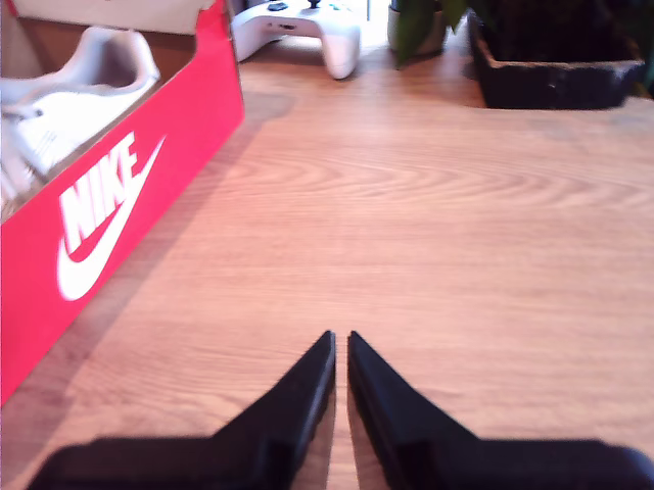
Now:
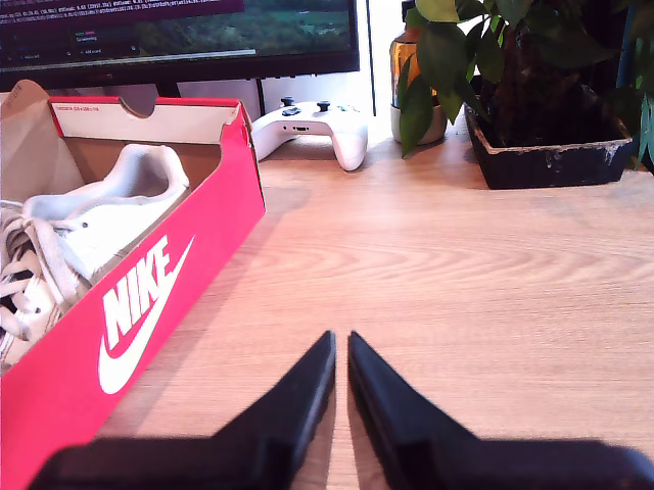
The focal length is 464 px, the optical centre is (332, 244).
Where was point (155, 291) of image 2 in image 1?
[121, 193]
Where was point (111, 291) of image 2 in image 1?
[71, 189]
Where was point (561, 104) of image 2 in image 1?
[572, 18]
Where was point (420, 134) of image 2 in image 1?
[418, 42]
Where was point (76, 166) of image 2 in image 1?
[33, 52]
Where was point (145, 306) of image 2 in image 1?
[110, 209]
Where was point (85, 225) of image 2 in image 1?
[40, 113]
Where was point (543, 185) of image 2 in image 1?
[542, 106]
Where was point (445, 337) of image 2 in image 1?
[428, 257]
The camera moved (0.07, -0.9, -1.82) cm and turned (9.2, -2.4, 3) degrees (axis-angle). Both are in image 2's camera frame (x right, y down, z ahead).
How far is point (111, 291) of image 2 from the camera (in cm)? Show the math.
Match in image 1: (71, 189)
Lens distortion: small
Without the rotation = (71, 189) rotated by (-9.2, 2.4, -3) degrees = (96, 277)
Parallax in x = 96 - 111 = -15 px
Pixels from centre = 96 - 332 = -236 px
Depth = (focal length * move right - pixels from centre * move ahead) / parallax = (464 * 0.07 - (-236) * (-1.82)) / (-15) = (32.48 - 429.52) / (-15) = -397.04 / (-15) = 26.5 cm
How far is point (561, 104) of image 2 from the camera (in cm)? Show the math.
Match in image 1: (572, 18)
Lens distortion: small
Without the rotation = (572, 18) rotated by (-9.2, 2.4, -3) degrees = (571, 89)
Parallax in y = 89 - 104 = -15 px
Pixels from centre = 89 - 244 = -155 px
Depth = (focal length * move down - pixels from centre * move ahead) / parallax = (464 * (-0.9) - (-155) * (-1.82)) / (-15) = (-417.6 - 282.1) / (-15) = -699.7 / (-15) = 46.6 cm
